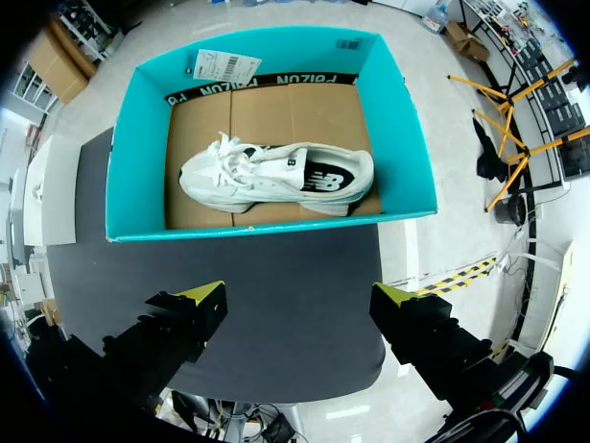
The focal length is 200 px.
the white shoe @ (x=280, y=175) depth - 230 mm
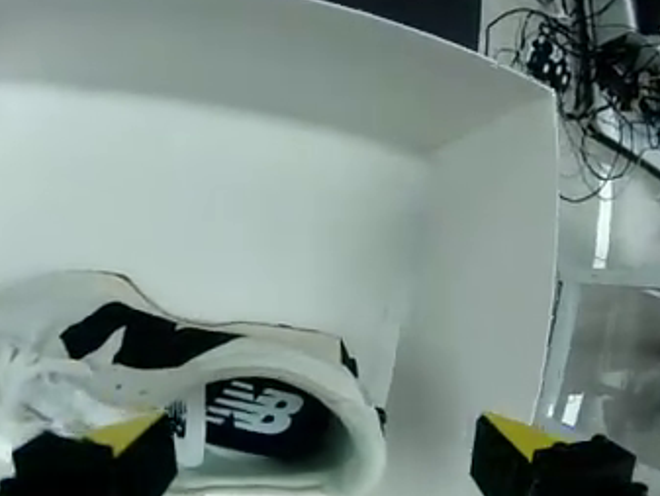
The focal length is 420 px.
the shoe @ (x=175, y=391) depth - 175 mm
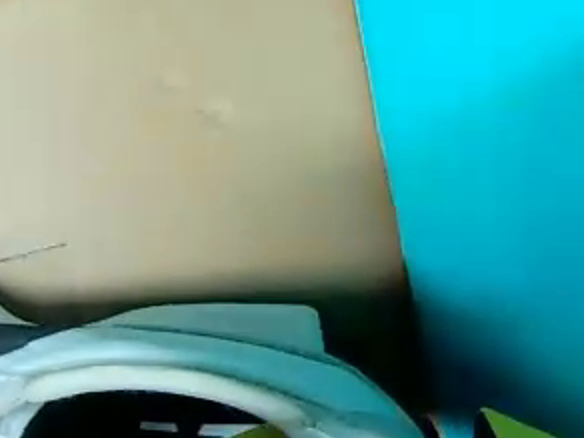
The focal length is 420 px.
the teal shoebox @ (x=557, y=91) depth - 83 mm
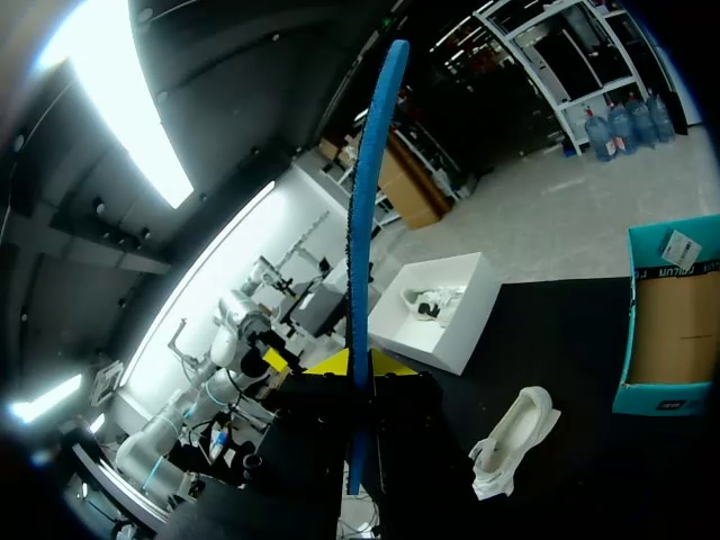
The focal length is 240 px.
the insole @ (x=365, y=248) depth - 78 mm
